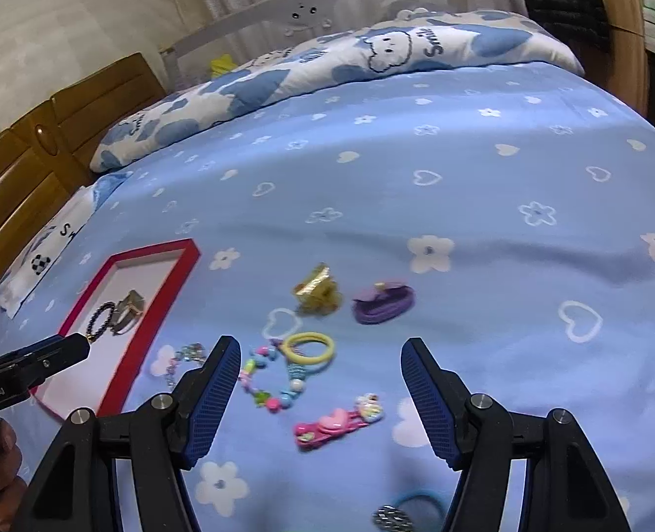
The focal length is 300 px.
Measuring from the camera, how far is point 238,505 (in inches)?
5.86

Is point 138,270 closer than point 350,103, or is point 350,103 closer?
point 138,270

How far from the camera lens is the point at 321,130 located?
57.6 cm

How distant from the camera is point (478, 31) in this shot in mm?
659

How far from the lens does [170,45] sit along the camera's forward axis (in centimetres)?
132.5

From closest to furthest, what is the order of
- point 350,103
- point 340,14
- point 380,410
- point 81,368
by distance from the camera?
point 380,410, point 81,368, point 350,103, point 340,14

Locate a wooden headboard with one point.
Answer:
[17,181]

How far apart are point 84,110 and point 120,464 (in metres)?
1.660

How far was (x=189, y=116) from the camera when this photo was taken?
0.958 m

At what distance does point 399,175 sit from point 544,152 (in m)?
0.223

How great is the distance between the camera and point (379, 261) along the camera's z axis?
28.2cm

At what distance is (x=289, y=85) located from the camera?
850 millimetres

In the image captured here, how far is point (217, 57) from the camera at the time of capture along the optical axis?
138.0 centimetres

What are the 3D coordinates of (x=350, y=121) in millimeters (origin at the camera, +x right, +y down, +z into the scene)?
(50, -297, 572)

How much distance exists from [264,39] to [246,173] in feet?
4.226

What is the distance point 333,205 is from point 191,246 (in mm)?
197

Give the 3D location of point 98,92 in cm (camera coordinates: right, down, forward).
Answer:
(-122.9, -93.9, 107.4)

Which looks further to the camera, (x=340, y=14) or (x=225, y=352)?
(x=340, y=14)
